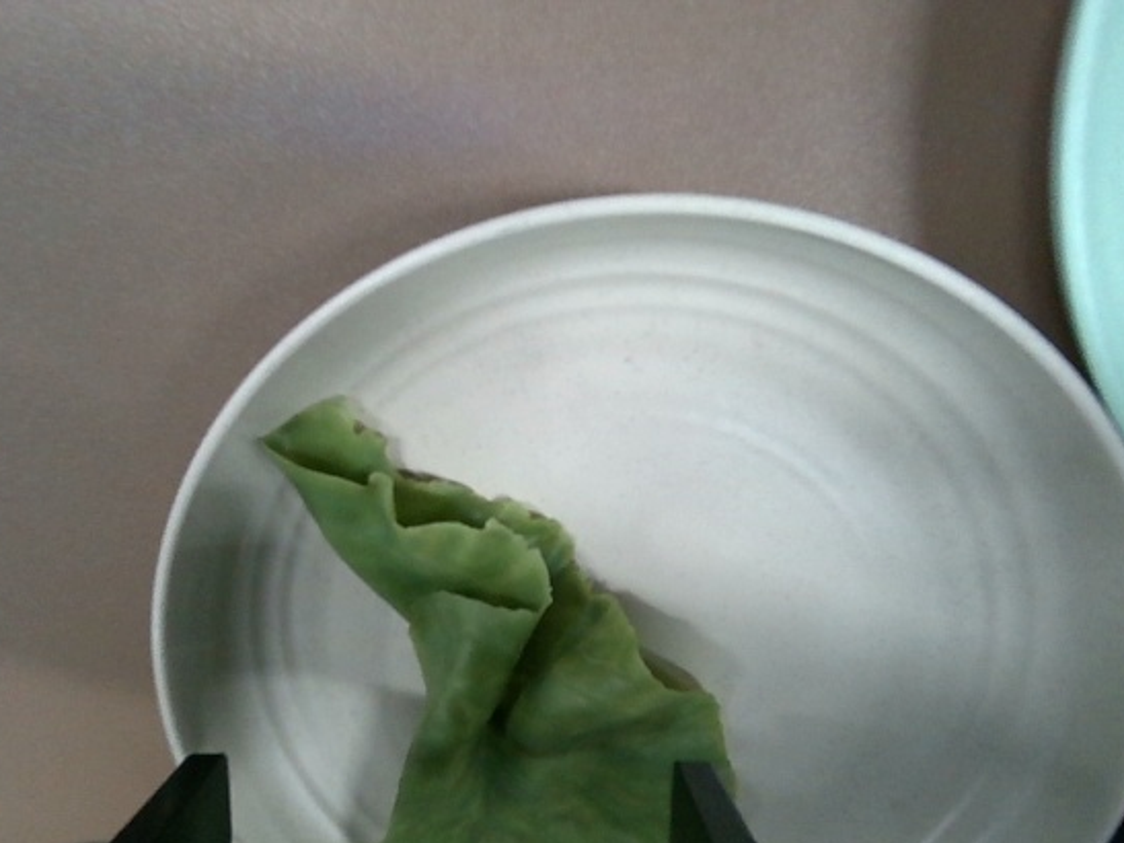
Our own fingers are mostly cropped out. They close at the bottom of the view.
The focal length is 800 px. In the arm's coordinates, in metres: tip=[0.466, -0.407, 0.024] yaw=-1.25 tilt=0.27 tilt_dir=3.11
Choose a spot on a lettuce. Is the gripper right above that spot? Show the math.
Lettuce: at (529, 821)
Going straight down, the gripper lands at: (451, 803)
Offset right in the image ≈ 0.016 m
Offset up in the image ≈ -0.009 m
Image right, in the arm's axes = (cos(yaw), sin(yaw)) = (cos(-1.25), sin(-1.25)) = (0.315, -0.949)
Image up, in the arm's axes = (-sin(yaw), cos(yaw)) = (0.949, 0.315)
Move = offset right × image right + offset up × image up = 0.016 × (0.315, -0.949) + (-0.009) × (0.949, 0.315) = (-0.004, -0.018) m
Target = tip + move = (0.466, -0.407) + (-0.004, -0.018) = (0.462, -0.425) m
Distance to move = √((-0.004)² + (-0.018)²) = 0.018 m
Lined up (within 0.02 m)? 0.018 < 0.02, so yes
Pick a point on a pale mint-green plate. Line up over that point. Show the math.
Pale mint-green plate: at (1104, 97)
Going straight down, the gripper lands at: (451, 803)
Offset right in the image ≈ 0.105 m
Offset up in the image ≈ 0.129 m
Image right, in the arm's axes = (cos(yaw), sin(yaw)) = (cos(-1.25), sin(-1.25)) = (0.315, -0.949)
Image up, in the arm's axes = (-sin(yaw), cos(yaw)) = (0.949, 0.315)
Move = offset right × image right + offset up × image up = 0.105 × (0.315, -0.949) + 0.129 × (0.949, 0.315) = (0.155, -0.059) m
Target = tip + move = (0.466, -0.407) + (0.155, -0.059) = (0.621, -0.466) m
Distance to move = √(0.155² + (-0.059)²) = 0.166 m
Lined up already (within 0.02 m)? 0.166 ≥ 0.02, so no
